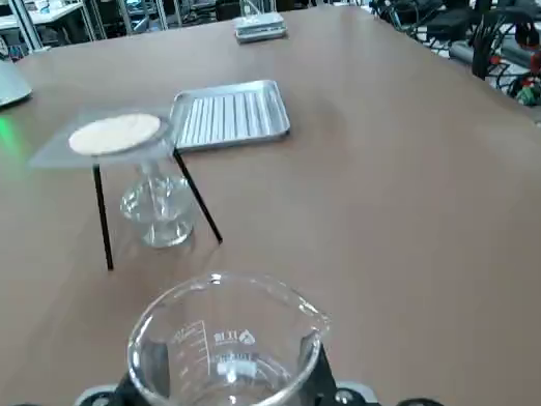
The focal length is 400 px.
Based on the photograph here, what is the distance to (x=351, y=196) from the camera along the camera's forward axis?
0.47 m

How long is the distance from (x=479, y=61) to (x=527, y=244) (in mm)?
511

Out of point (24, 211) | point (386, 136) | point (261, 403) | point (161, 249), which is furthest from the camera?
point (386, 136)

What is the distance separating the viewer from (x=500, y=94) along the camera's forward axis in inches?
26.01

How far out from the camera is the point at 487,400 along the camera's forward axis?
0.26m

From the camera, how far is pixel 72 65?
118.4 cm

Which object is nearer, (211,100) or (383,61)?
(211,100)

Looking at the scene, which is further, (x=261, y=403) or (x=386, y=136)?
(x=386, y=136)

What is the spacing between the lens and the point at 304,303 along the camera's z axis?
0.489 ft

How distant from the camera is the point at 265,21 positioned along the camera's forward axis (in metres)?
1.21

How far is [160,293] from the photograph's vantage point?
36.7 centimetres

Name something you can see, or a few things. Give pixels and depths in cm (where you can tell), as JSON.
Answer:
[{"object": "beaker", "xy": [225, 363]}, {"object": "lamp", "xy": [158, 206], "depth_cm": 39.9}, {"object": "tripod", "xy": [103, 214], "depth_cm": 37.4}]

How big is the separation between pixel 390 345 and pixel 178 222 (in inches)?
9.23

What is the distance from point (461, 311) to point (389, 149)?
0.28m

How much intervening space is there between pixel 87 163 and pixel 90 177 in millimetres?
262

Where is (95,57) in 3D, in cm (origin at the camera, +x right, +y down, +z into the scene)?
(-54.5, -45.4, 124.2)

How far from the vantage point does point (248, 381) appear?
155 mm

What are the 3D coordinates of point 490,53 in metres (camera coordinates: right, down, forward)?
(0.408, -0.277, 0.760)
